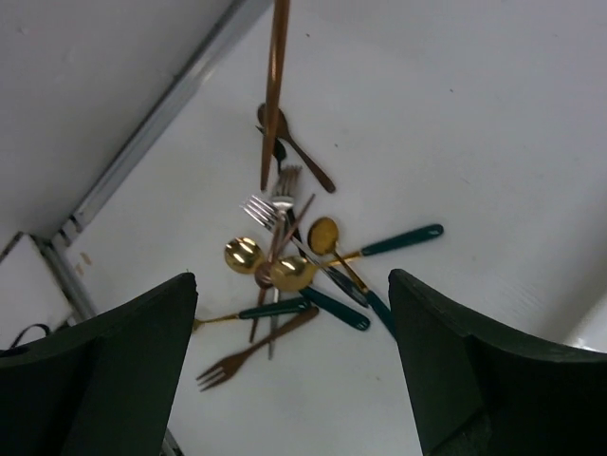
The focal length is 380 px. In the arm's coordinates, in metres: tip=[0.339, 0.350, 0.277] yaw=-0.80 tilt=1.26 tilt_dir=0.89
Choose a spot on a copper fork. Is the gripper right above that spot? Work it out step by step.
Copper fork: at (222, 370)
Where the gripper would land: (389, 334)
Error right in the image ≈ -0.190 m
Error up in the image ≈ -0.032 m
Image right, in the arm's axes = (cos(yaw), sin(yaw)) = (cos(-0.80), sin(-0.80)) = (0.697, -0.717)
Image up, in the arm's axes = (-sin(yaw), cos(yaw)) = (0.717, 0.697)
Move = error right · image right + error up · image up = -0.190 · (0.697, -0.717) + (-0.032) · (0.717, 0.697) = (-0.155, 0.114) m
New position = tip + move = (0.339, 0.350) + (-0.155, 0.114) = (0.184, 0.464) m
Length of the move = √((-0.155)² + 0.114²) = 0.192 m
Lined up (within 0.02 m)? 0.192 ≥ 0.02, so no
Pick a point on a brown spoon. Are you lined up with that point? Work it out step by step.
Brown spoon: at (283, 133)
Where the gripper would land: (389, 334)
Error right in the image ≈ -0.108 m
Error up in the image ≈ 0.250 m
Image right, in the arm's axes = (cos(yaw), sin(yaw)) = (cos(-0.80), sin(-0.80)) = (0.697, -0.717)
Image up, in the arm's axes = (-sin(yaw), cos(yaw)) = (0.717, 0.697)
Move = error right · image right + error up · image up = -0.108 · (0.697, -0.717) + 0.250 · (0.717, 0.697) = (0.104, 0.252) m
New position = tip + move = (0.339, 0.350) + (0.104, 0.252) = (0.443, 0.602) m
Length of the move = √(0.104² + 0.252²) = 0.273 m
Lined up (within 0.02 m)? 0.273 ≥ 0.02, so no
